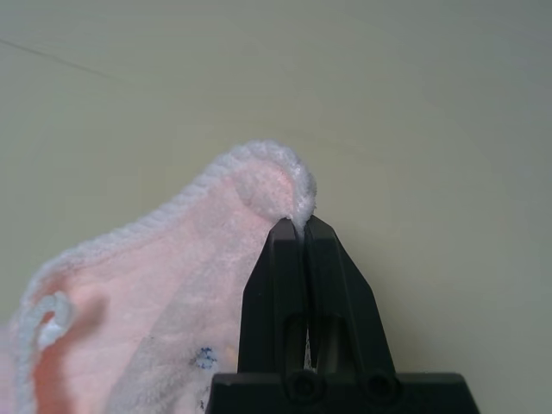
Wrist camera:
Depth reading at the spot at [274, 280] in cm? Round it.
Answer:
9 centimeters.
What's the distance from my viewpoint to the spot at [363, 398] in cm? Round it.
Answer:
6 centimeters.
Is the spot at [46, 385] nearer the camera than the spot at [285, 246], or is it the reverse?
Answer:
The spot at [285, 246].
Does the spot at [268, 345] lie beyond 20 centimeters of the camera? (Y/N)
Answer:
N.
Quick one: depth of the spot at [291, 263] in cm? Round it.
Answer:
10 centimeters.
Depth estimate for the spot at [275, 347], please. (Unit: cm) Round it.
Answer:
8 centimeters.
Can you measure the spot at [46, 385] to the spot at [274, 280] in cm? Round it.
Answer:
16 centimeters.
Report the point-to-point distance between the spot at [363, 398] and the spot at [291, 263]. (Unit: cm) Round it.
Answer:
4 centimeters.
